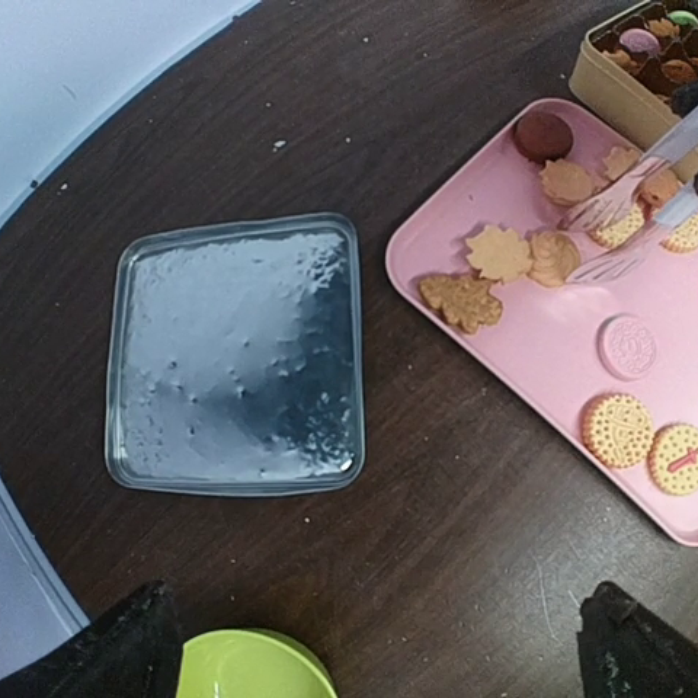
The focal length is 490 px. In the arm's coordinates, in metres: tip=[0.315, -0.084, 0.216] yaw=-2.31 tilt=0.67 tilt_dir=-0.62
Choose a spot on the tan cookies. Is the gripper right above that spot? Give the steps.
Tan cookies: at (500, 255)
Spot straight below the gripper: (410, 527)
Error right in the image ≈ 0.062 m
Error up in the image ≈ 0.173 m
Image right, in the arm's axes = (cos(yaw), sin(yaw)) = (cos(-2.31), sin(-2.31)) = (-0.674, -0.739)
Image up, in the arm's axes = (-sin(yaw), cos(yaw)) = (0.739, -0.674)
Move = error right * image right + error up * image up = 0.062 * (-0.674, -0.739) + 0.173 * (0.739, -0.674) = (0.086, -0.162) m
Goal = tip + move = (0.315, -0.084) + (0.086, -0.162) = (0.401, -0.246) m
Distance to move = sqrt(0.086^2 + (-0.162)^2) = 0.183 m
Lined up (within 0.02 m)? 0.183 >= 0.02, so no
